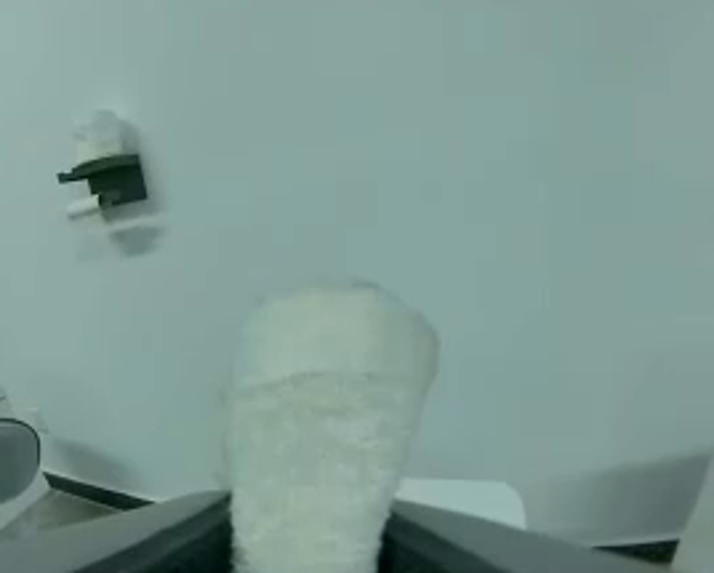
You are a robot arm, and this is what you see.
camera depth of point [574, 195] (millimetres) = 633
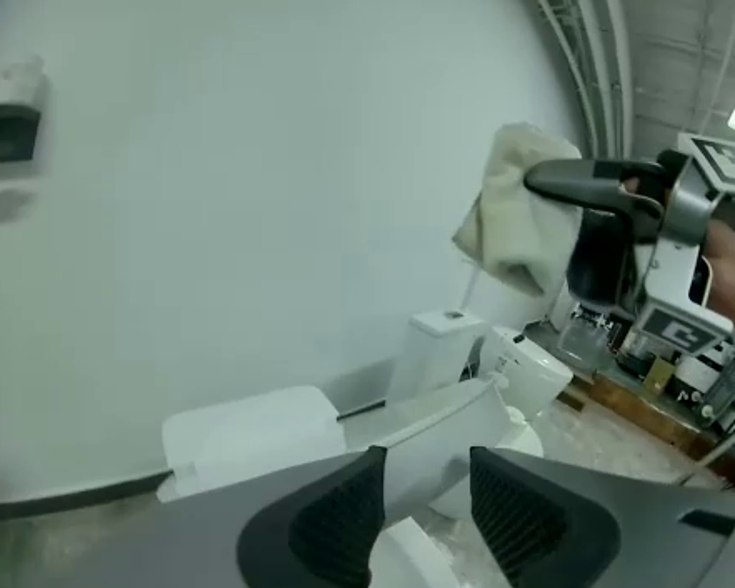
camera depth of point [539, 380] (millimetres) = 1258
